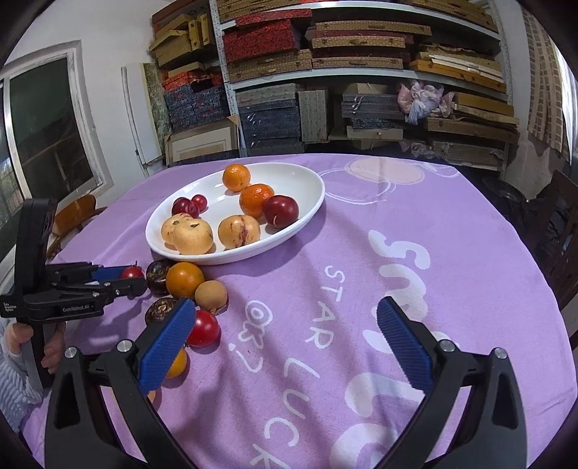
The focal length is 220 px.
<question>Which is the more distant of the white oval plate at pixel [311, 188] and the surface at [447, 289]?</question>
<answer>white oval plate at pixel [311, 188]</answer>
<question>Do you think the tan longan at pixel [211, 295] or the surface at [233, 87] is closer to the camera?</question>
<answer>tan longan at pixel [211, 295]</answer>
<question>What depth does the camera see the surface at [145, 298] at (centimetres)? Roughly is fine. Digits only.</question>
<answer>21</answer>
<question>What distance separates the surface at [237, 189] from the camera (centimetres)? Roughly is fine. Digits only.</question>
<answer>36</answer>
